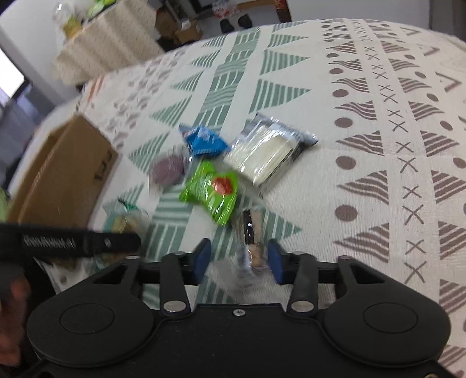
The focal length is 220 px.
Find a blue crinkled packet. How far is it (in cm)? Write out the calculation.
Pixel: (203, 142)
Endpoints: (184, 140), (227, 143)
Apparent size = √((227 - 184)² + (143 - 140)²) = 43 px
True size ≈ 4.4 cm
Depth = focal length × true size / apparent size = 220 × 4.4 / 43 = 22.5 cm
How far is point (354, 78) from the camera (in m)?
0.21
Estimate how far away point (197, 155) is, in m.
0.22
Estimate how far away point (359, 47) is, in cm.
23.4
